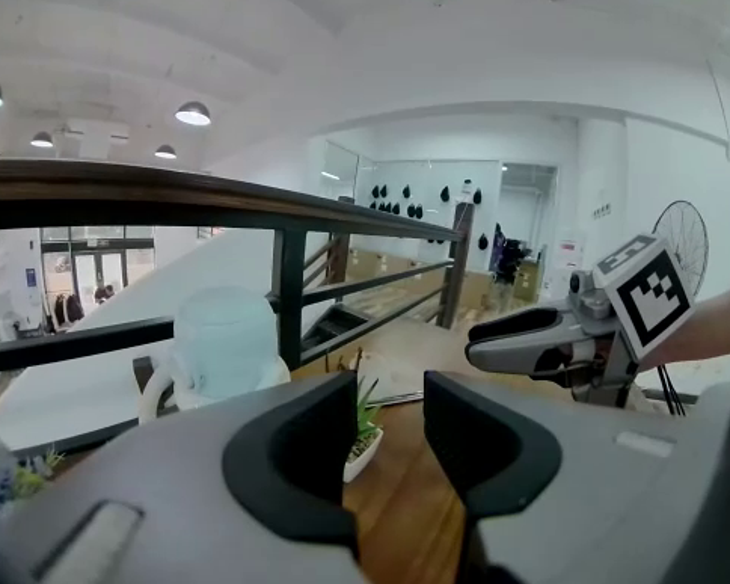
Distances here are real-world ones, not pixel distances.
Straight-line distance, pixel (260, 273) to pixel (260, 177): 2.40 m.
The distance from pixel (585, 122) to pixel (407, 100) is 2.49 m.
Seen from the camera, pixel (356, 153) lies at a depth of 3.75 m.
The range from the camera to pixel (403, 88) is 1.68 m.
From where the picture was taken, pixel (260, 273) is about 1.95 m away.
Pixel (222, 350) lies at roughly 0.12 m from the camera.
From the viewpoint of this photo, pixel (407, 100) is 1.68 m away.
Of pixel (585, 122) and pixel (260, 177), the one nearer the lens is pixel (585, 122).
